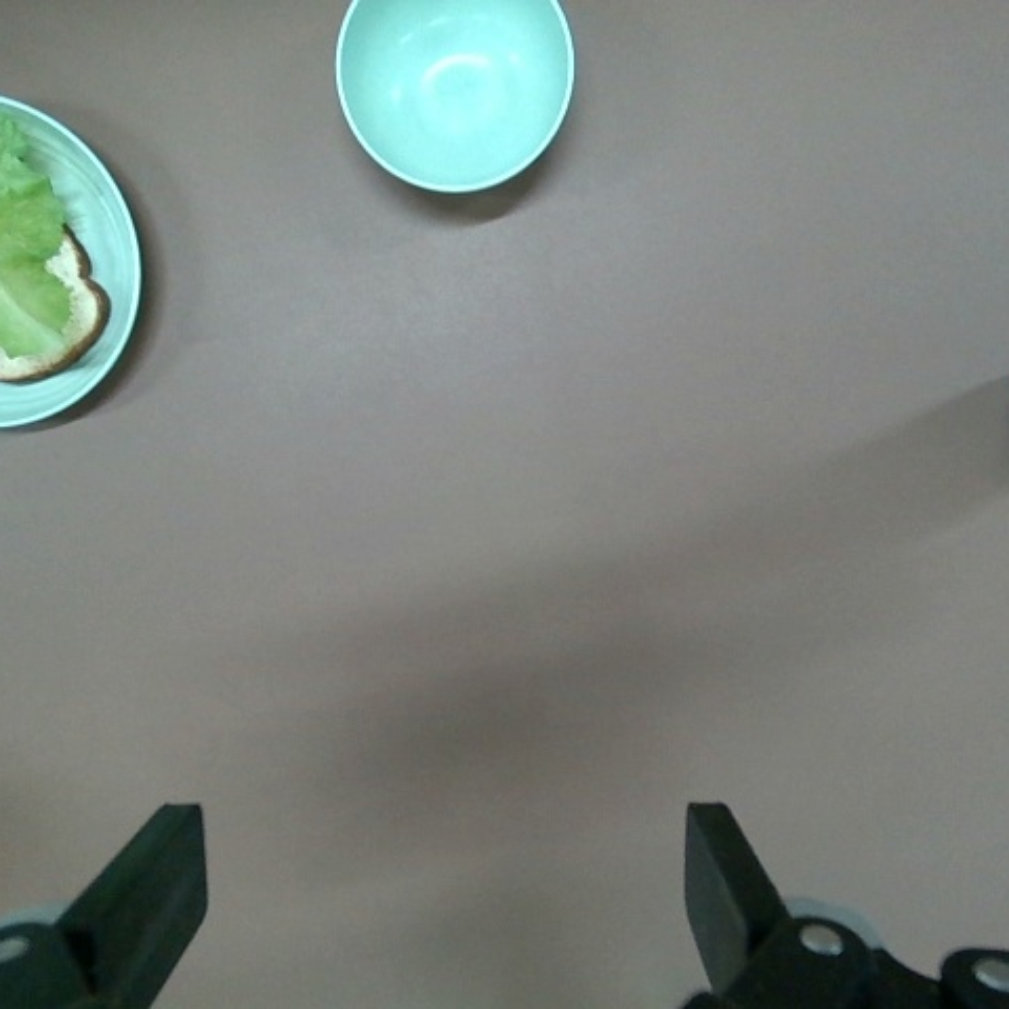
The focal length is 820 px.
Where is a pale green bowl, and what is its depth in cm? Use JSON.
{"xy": [452, 85], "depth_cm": 49.5}
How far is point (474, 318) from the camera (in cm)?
52.4
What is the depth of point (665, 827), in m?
0.578
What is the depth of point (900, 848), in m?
0.584
